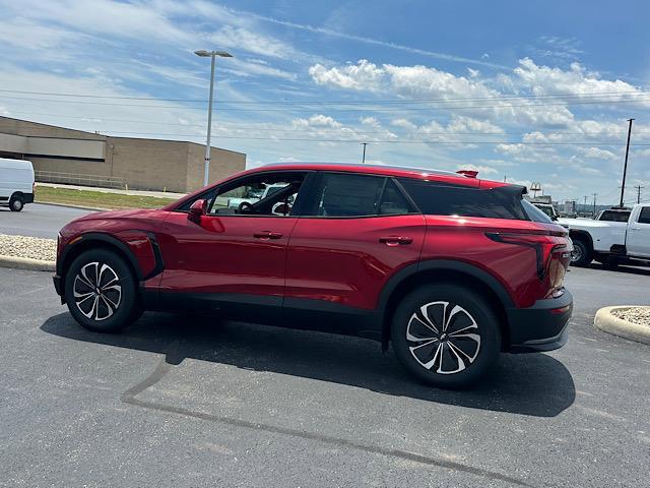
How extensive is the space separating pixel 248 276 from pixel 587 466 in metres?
2.84

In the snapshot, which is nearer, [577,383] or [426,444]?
[426,444]

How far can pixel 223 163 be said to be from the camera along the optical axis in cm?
6594

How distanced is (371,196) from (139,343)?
2.53m

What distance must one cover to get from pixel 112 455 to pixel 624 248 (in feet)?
48.2

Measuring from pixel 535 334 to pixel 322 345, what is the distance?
2053 millimetres

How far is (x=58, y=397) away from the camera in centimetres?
374

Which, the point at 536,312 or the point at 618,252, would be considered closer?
the point at 536,312

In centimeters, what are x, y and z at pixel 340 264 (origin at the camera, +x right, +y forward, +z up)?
(13, 438, -17)

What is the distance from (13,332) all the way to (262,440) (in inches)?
125

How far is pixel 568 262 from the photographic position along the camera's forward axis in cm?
438

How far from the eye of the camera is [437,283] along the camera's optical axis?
426 cm

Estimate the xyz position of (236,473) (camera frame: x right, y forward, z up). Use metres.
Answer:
(-0.47, 2.88, -1.22)

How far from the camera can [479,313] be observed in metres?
4.11

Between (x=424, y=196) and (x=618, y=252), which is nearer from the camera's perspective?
(x=424, y=196)

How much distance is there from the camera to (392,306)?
4.41m

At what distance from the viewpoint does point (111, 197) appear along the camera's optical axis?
118ft

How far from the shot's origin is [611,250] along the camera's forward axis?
14.6 m

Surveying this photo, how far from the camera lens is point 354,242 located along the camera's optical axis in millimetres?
4340

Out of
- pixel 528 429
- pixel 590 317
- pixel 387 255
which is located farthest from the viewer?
pixel 590 317

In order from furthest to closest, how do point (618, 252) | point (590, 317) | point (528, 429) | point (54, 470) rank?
point (618, 252) > point (590, 317) > point (528, 429) > point (54, 470)

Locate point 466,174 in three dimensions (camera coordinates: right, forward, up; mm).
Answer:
(1267, 4852, 622)

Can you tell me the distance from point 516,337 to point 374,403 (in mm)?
1192
